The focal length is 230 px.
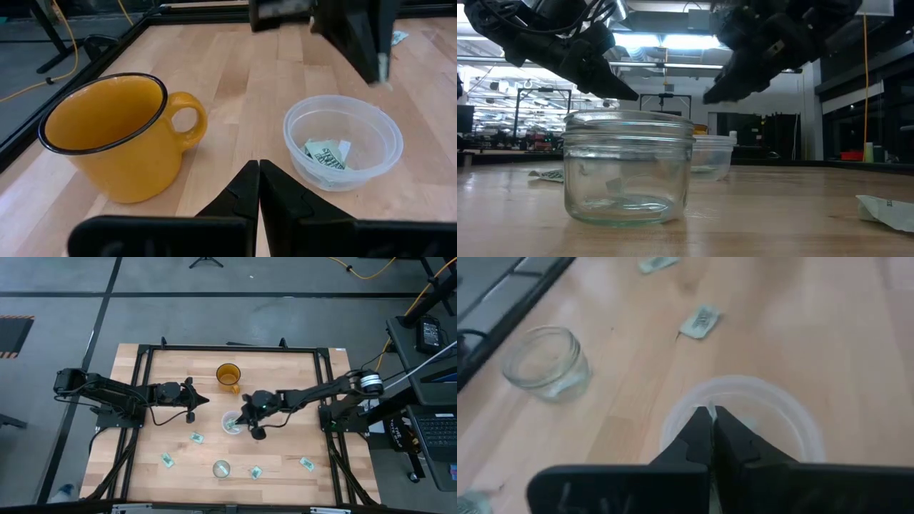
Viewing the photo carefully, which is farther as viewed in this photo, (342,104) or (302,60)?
(302,60)

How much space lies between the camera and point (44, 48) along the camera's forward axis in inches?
111.37

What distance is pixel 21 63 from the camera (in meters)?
2.590

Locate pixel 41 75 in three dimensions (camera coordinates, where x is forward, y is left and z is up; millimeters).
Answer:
(2349, 1949, 572)

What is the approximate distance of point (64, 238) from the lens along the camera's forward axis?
0.224 metres

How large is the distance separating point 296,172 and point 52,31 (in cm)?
326.1

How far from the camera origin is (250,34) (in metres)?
0.532

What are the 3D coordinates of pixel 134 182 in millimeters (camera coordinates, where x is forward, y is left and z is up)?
(219, 91, -49)

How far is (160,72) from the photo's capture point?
0.437 meters

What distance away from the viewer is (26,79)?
232.3cm

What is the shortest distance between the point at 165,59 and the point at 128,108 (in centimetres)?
24.9

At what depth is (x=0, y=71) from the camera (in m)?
2.472

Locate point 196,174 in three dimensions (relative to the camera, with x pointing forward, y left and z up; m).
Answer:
(0.265, 0.039, -0.050)

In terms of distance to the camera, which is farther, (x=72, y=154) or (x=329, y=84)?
(x=329, y=84)

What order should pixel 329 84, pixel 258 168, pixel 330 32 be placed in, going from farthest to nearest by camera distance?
pixel 329 84
pixel 330 32
pixel 258 168

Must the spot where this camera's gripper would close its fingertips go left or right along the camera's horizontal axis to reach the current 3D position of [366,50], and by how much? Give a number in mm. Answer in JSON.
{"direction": "right", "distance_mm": 100}

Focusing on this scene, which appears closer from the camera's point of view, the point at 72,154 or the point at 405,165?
the point at 72,154

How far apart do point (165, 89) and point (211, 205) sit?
18.2 centimetres

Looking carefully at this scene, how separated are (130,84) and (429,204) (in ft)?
1.067

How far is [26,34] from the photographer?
321.2 cm

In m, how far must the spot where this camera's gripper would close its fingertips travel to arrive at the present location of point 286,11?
0.164

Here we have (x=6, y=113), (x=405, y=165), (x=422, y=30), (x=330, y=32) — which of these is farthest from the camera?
(x=6, y=113)

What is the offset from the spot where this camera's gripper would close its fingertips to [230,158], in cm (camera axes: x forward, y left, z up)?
(16.8, 1.0, -1.5)

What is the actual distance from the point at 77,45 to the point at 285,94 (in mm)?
3201

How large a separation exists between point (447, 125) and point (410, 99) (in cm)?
5.8

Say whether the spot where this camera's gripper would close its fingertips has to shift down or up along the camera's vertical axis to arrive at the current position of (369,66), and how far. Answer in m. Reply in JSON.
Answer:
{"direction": "up", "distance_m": 0.072}

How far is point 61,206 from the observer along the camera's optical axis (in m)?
0.249
